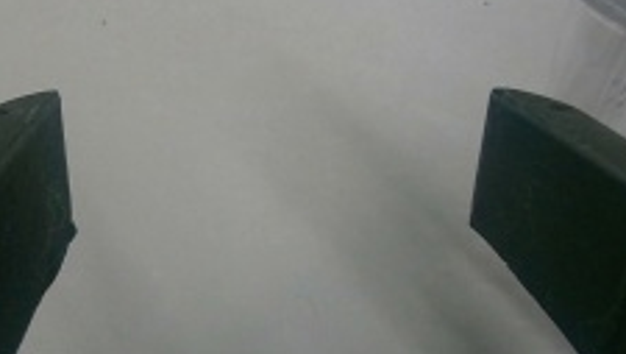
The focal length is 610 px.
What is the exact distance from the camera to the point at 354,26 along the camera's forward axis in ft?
0.537

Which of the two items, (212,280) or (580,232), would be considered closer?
(580,232)

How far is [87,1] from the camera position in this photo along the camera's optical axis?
0.615 ft

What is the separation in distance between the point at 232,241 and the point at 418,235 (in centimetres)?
4.4

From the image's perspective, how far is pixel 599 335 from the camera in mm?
82

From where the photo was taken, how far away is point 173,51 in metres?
0.173

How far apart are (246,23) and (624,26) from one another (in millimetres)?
113

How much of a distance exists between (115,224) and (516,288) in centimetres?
9.8

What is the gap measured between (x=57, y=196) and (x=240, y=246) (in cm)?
6.2

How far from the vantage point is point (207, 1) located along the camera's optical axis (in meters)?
0.177

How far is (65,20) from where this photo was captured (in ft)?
0.611

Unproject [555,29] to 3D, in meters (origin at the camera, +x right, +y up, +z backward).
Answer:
(0.057, 0.036, -0.152)

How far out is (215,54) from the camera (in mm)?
170

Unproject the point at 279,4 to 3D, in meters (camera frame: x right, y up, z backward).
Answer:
(-0.010, 0.049, -0.171)

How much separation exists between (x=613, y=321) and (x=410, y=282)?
2.42 inches

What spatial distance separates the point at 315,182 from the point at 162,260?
1.71 inches

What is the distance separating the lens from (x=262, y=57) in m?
0.166

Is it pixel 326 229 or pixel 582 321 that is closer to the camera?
pixel 582 321

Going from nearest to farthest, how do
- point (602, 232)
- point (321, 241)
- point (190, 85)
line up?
point (602, 232), point (321, 241), point (190, 85)

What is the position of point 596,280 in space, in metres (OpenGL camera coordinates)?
(0.035, -0.013, -0.081)

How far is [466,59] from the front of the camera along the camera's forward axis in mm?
154

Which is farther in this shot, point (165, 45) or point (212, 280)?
point (165, 45)

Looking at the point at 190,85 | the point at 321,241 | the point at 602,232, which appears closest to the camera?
the point at 602,232
